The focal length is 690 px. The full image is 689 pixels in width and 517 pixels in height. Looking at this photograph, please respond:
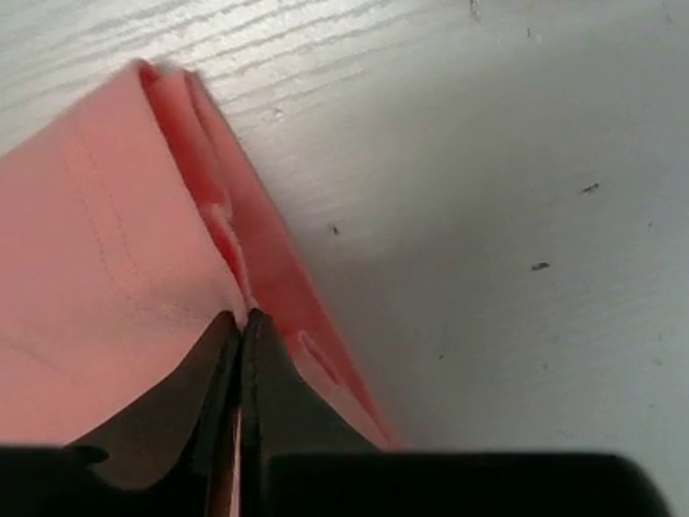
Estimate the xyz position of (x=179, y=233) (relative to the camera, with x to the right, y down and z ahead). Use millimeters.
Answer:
(-42, -6, 171)

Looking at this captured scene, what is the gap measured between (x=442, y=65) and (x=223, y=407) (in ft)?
0.34

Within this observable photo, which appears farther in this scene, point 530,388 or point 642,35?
point 530,388

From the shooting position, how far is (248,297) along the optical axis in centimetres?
16.3

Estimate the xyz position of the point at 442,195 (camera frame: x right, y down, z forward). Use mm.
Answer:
(24, -15, 172)

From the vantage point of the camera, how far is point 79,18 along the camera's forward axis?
0.536ft

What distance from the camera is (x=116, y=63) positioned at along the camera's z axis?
0.17 meters

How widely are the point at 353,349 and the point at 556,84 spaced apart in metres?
0.08

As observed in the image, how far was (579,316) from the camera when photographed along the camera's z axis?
179 millimetres

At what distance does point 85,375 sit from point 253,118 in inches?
3.39

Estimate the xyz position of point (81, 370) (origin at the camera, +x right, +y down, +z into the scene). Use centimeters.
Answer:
(-7.4, 3.2, 18.6)

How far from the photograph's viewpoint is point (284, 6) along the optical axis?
16.1cm

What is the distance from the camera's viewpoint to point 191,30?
6.42 inches

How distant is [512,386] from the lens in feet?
0.61

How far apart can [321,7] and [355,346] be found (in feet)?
0.28

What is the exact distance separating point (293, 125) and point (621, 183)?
0.260 feet

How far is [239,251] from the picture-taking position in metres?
0.17

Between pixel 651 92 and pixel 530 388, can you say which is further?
pixel 530 388

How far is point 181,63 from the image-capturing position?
0.543ft

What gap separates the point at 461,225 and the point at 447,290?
0.056ft
